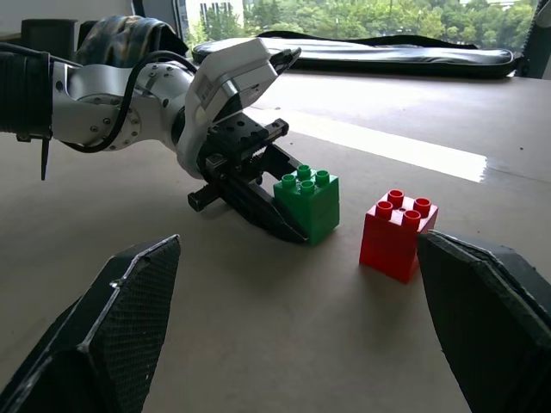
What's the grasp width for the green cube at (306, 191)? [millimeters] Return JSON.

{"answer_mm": 39}

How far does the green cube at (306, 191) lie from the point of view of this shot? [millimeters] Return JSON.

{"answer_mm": 215}

